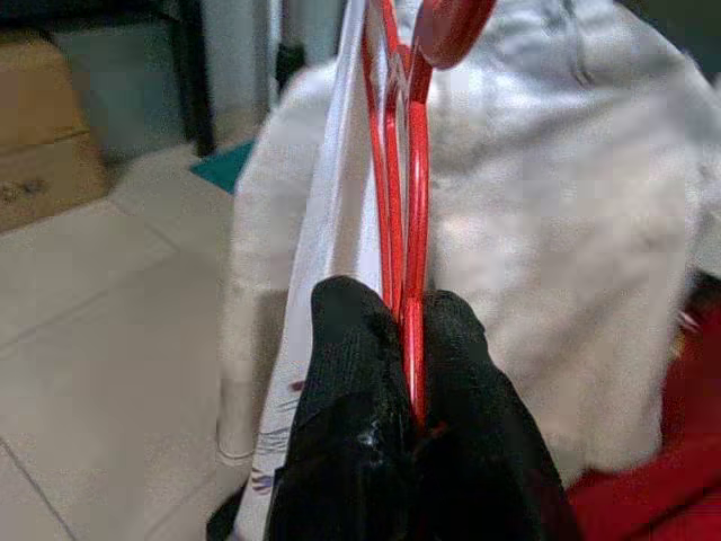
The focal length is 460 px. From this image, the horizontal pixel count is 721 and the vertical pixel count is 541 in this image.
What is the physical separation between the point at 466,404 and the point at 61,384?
1028mm

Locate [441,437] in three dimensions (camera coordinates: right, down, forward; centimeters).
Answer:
(1.1, 2.4, 6.2)

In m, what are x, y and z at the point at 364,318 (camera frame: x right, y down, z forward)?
(0.001, 0.009, 0.074)

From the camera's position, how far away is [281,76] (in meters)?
0.39

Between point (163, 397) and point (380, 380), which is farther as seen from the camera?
point (163, 397)

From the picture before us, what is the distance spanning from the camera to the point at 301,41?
38.6cm

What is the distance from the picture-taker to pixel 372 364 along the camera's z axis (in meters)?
0.07

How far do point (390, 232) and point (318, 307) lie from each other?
1.13 inches

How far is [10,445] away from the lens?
0.79 meters

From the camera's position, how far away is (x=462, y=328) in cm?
7.5

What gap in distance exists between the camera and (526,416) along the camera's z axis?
65mm

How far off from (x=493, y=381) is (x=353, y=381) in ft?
0.07

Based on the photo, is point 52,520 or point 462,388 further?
point 52,520

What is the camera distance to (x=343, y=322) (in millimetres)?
74

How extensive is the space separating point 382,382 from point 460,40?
50 mm

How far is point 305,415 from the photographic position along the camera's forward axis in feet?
0.20

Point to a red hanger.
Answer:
(407, 169)
